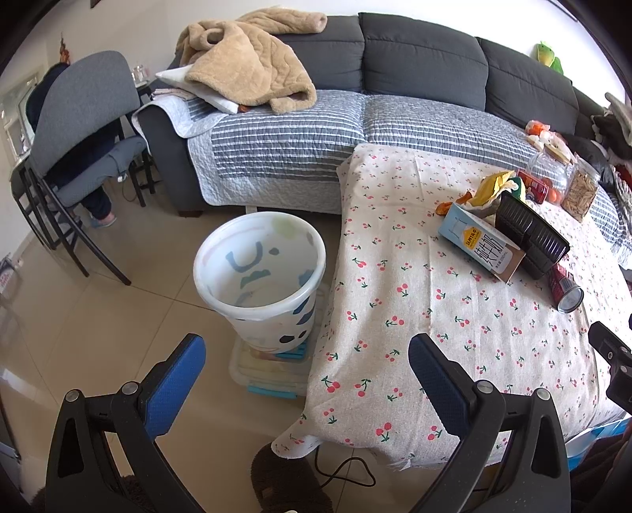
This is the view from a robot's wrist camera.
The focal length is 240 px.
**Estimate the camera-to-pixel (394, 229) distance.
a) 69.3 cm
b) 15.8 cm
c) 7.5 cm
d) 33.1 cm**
d) 33.1 cm

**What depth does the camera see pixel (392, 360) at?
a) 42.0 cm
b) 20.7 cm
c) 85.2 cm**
b) 20.7 cm

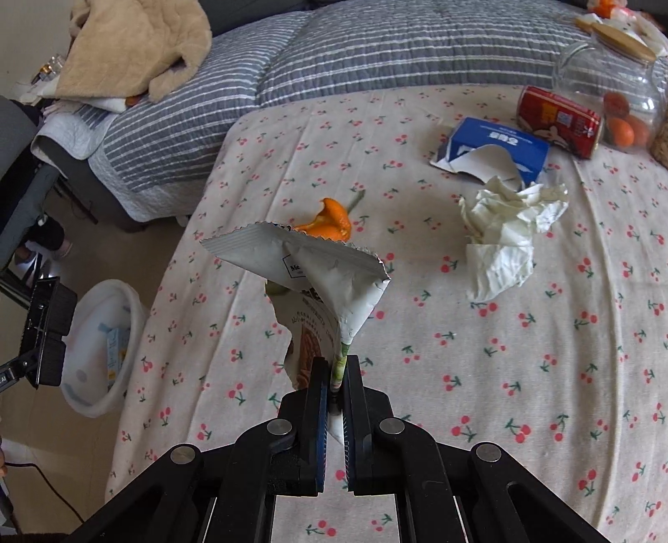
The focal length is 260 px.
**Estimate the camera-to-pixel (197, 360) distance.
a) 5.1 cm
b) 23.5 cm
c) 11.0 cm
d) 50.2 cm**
b) 23.5 cm

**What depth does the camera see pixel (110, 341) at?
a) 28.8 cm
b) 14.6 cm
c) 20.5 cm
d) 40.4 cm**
d) 40.4 cm

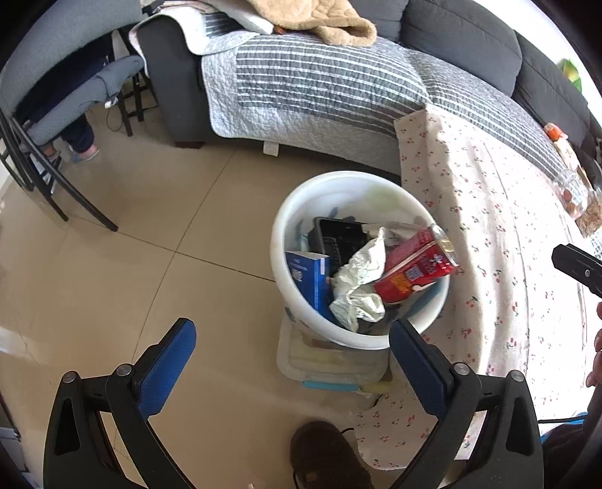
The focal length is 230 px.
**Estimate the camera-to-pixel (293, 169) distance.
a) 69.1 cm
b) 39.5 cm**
a) 69.1 cm

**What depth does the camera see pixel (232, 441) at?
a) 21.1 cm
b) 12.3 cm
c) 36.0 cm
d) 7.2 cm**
c) 36.0 cm

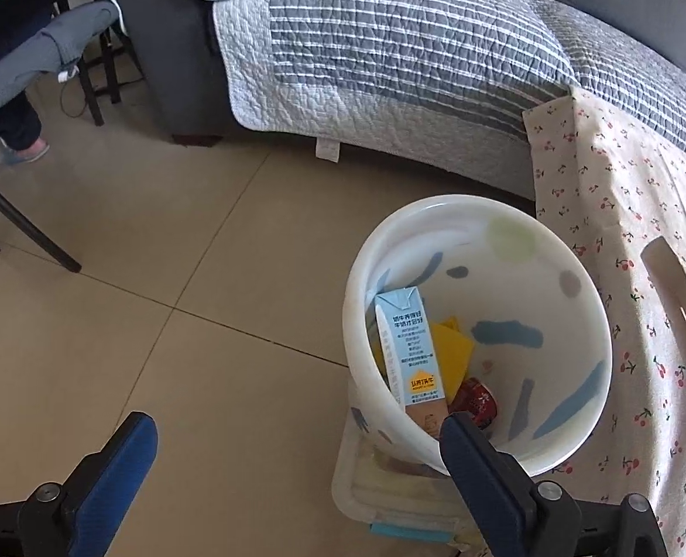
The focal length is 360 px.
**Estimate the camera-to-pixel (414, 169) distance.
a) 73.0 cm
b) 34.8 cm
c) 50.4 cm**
a) 73.0 cm

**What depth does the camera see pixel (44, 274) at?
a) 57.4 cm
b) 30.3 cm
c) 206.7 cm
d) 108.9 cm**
a) 57.4 cm

